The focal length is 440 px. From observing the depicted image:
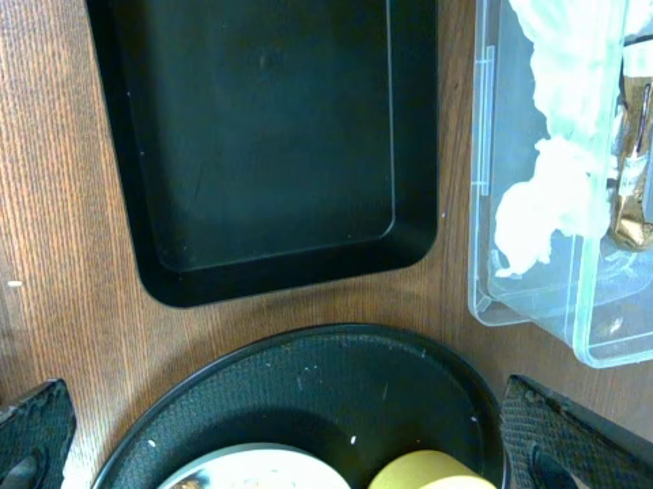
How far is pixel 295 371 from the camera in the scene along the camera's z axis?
330mm

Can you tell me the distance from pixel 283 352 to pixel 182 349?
0.072 metres

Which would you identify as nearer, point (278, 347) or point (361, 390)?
point (278, 347)

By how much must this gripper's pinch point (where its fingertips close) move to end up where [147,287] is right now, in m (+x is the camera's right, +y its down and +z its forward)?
(-0.095, -0.009, 0.153)

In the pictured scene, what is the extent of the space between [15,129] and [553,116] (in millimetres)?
358

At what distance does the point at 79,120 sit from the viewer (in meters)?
0.245

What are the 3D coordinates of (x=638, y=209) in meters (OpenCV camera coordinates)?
(0.249, -0.028, 0.372)

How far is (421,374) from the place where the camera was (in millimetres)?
370

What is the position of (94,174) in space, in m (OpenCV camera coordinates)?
(-0.139, -0.042, 0.255)

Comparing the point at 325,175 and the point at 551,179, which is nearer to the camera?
the point at 325,175

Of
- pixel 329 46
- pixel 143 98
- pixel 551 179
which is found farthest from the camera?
pixel 551 179

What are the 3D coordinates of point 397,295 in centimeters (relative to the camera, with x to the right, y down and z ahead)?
(5.5, 4.0, 34.8)

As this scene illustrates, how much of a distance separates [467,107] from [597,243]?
0.433 feet

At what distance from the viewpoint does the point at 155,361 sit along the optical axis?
295 millimetres

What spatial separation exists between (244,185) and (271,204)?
22mm

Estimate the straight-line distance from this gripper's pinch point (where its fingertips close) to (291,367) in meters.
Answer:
0.241

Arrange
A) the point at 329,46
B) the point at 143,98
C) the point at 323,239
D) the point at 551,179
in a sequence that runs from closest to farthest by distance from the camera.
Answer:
the point at 143,98
the point at 329,46
the point at 323,239
the point at 551,179

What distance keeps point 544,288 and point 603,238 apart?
66 mm

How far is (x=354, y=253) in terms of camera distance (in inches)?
12.43

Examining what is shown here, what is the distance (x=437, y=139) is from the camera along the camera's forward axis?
0.296 metres

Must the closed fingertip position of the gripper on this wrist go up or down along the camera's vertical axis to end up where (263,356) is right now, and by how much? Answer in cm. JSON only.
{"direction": "down", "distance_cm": 4.8}

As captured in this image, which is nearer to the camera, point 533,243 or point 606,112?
point 606,112

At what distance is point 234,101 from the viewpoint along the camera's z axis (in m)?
0.271

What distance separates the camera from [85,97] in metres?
0.243

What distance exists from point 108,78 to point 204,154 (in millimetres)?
68

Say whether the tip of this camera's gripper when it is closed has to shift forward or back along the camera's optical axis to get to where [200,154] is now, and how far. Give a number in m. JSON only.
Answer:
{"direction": "forward", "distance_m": 0.177}

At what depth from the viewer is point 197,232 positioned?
282 millimetres
